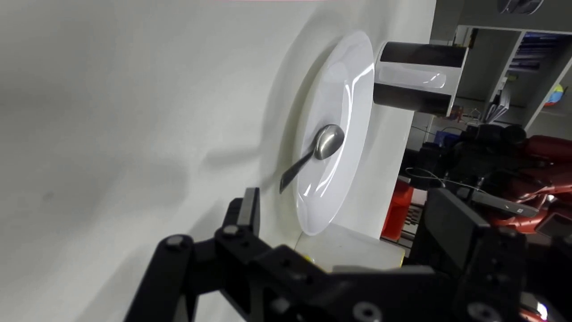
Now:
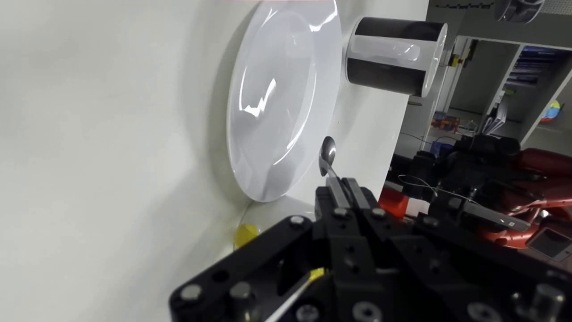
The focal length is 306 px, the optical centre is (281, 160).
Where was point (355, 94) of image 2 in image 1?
[377, 112]
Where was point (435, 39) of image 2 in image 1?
[459, 65]
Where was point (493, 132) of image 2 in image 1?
[496, 119]
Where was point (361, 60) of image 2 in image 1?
[387, 85]
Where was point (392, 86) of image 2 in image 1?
[417, 109]
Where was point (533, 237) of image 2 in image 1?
[542, 222]
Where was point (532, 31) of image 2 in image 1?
[534, 19]
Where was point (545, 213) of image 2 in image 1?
[551, 198]
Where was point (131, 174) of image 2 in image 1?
hidden
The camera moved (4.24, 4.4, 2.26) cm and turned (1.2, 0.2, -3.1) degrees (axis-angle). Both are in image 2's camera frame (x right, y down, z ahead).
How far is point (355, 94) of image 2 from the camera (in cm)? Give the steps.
Same point in image 1: (377, 112)
Lens distortion: small
Without the rotation = (377, 112) rotated by (-1.2, -0.2, 3.1) degrees = (378, 124)
Disparity in y = 124 - 94 = 30 px
Pixels from centre = 124 - 160 = -36 px
Depth = (focal length × move down - pixels from centre × move ahead) / disparity = (306 × 4.4 - (-36) × 2.26) / 30 = (1346.4 - (-81.36)) / 30 = 1427.76 / 30 = 47.6 cm
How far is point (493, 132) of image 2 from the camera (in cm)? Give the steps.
Same point in image 1: (496, 119)
Lens distortion: small
Without the rotation = (496, 119) rotated by (-1.2, -0.2, 3.1) degrees = (496, 137)
Disparity in y = 137 - 132 = 5 px, too small to triangulate
Estimated depth ≈ 268.4 cm
